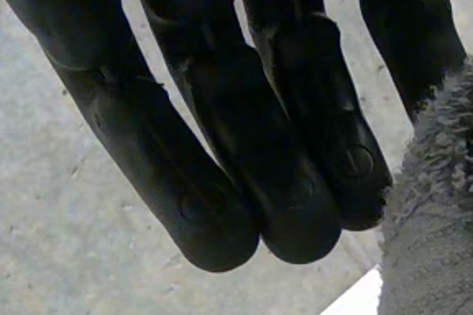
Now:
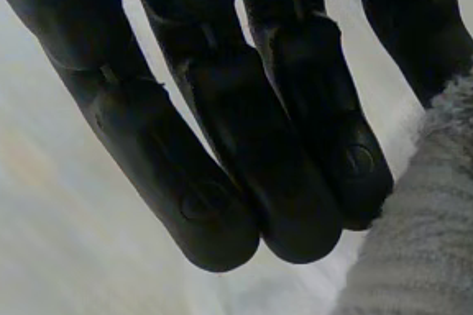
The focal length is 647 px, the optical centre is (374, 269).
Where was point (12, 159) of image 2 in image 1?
out of view
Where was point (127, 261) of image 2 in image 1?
out of view
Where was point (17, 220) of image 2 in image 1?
out of view
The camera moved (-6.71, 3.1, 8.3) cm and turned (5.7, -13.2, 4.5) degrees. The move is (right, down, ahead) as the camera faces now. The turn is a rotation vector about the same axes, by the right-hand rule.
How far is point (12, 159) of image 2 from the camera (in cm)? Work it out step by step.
Same point in image 1: out of view, so can't triangulate
Estimated depth: about 49.0 cm
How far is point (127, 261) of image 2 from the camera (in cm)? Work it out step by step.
Same point in image 1: out of view, so can't triangulate
Estimated depth: about 50.7 cm
